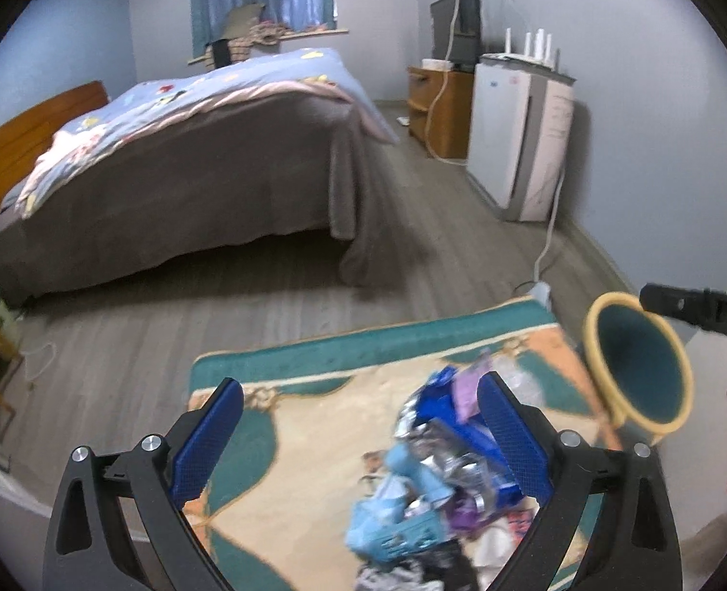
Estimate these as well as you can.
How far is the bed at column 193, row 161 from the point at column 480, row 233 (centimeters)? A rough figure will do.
It's about 89 centimeters.
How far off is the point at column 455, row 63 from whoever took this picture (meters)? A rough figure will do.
The point at column 455, row 63 sits about 1.11 meters away.
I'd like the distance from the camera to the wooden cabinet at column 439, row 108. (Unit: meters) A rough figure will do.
Somewhere near 1.25 meters.
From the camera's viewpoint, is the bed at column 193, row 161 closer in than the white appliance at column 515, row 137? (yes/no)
Yes
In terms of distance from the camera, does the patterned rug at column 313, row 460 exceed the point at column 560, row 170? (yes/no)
No
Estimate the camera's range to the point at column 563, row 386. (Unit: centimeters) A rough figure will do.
Somewhere near 30 centimeters.
